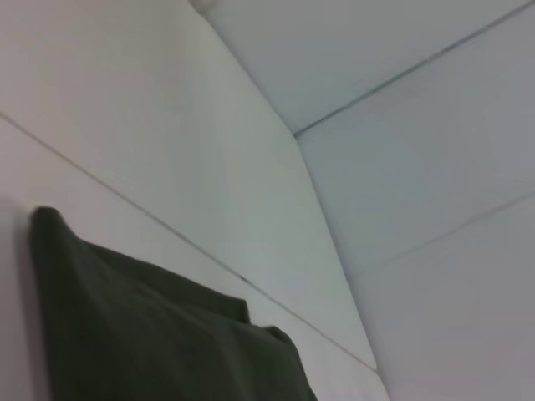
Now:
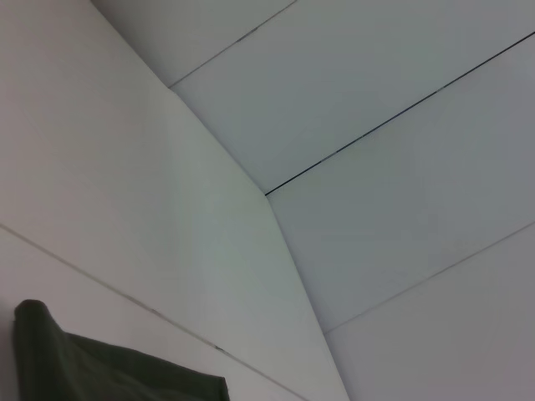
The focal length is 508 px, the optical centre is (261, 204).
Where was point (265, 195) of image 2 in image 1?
[293, 135]
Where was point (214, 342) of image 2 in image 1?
[238, 271]
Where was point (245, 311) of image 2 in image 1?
[270, 245]
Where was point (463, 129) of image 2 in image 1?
[509, 73]
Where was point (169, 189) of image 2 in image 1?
[196, 116]
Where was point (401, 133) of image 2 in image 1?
[442, 74]
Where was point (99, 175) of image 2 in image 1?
[125, 93]
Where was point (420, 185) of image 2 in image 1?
[458, 131]
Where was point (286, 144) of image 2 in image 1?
[318, 83]
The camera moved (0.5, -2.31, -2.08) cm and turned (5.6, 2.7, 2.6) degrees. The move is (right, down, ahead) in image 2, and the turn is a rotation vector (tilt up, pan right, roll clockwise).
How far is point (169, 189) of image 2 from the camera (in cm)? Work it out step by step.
In image 1: (196, 116)
Lens distortion: small
Without the rotation = (196, 116) rotated by (-5.6, -2.7, -2.6) degrees = (170, 170)
Disparity in y = 170 − 189 = -19 px
Pixels from centre = 170 − 204 = -34 px
Depth = (focal length × move down − pixels from centre × move ahead) ÷ disparity = (508 × (-2.31) − (-34) × (-2.08)) ÷ (-19) = (-1173.48 − 70.72) ÷ (-19) = -1244.2 ÷ (-19) = 65.5 cm
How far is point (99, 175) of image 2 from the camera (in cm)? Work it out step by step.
In image 1: (125, 93)
Lens distortion: small
Without the rotation = (125, 93) rotated by (-5.6, -2.7, -2.6) degrees = (98, 150)
Disparity in y = 150 − 175 = -25 px
Pixels from centre = 150 − 204 = -54 px
Depth = (focal length × move down − pixels from centre × move ahead) ÷ disparity = (508 × (-2.31) − (-54) × (-2.08)) ÷ (-25) = (-1173.48 − 112.32) ÷ (-25) = -1285.8 ÷ (-25) = 51.4 cm
